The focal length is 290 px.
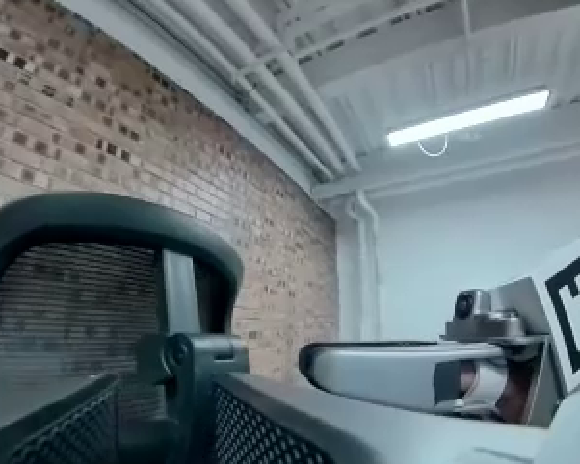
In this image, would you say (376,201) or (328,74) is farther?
(376,201)

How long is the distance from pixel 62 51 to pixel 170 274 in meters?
1.255

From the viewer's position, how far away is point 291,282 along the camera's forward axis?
2.376 m

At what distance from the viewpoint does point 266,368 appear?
6.085ft

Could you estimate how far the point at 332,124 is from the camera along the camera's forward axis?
2.292m

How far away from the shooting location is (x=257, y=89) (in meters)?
1.962

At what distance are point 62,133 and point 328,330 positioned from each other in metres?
2.973

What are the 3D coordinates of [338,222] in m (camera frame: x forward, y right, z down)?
(3.874, 0.608, -0.121)

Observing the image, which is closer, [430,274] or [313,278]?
[313,278]

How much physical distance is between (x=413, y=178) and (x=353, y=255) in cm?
117.7

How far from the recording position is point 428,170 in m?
2.884

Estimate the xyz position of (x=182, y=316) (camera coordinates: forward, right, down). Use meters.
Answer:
(0.187, -0.072, 0.060)

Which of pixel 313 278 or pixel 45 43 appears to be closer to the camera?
pixel 45 43

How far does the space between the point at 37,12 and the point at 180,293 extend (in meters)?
1.378

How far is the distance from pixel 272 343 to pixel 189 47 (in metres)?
2.046

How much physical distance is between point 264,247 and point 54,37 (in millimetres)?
1720

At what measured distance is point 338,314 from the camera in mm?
3515

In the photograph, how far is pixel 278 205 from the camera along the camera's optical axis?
2.375 metres

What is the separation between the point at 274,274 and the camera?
2127 mm

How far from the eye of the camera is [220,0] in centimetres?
150.6

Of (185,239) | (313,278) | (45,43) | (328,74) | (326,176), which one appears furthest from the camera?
(326,176)

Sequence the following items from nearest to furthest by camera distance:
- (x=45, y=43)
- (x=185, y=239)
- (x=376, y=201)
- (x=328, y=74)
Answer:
(x=185, y=239) → (x=45, y=43) → (x=328, y=74) → (x=376, y=201)

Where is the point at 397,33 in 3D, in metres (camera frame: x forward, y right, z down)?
(1.926, 0.841, -1.344)
